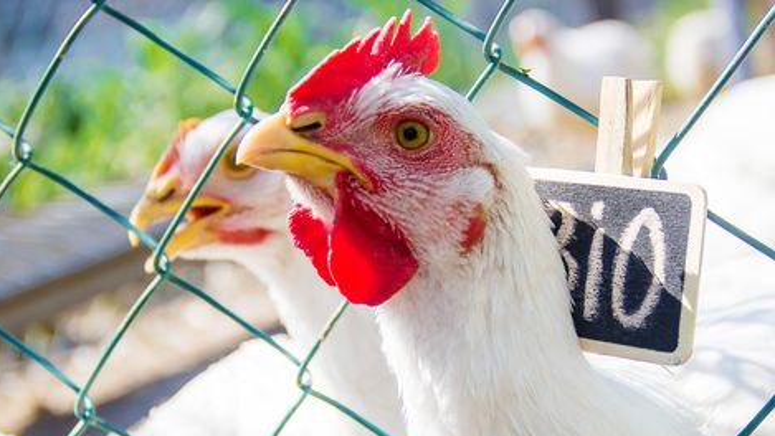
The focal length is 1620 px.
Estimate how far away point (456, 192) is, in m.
0.41
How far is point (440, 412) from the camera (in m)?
0.42
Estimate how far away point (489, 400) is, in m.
0.41
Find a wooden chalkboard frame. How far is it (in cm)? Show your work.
Pixel: (688, 260)
Edges: (623, 175), (683, 362)
Apparent size = sqrt((683 - 623)**2 + (362 - 175)**2) = 196 px
Real size ~ 4.8 cm
Distance from the camera = focal length * real size / apparent size = 1620 * 4.8 / 196 = 39.7 cm
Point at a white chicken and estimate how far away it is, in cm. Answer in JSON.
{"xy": [285, 276], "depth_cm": 62.5}
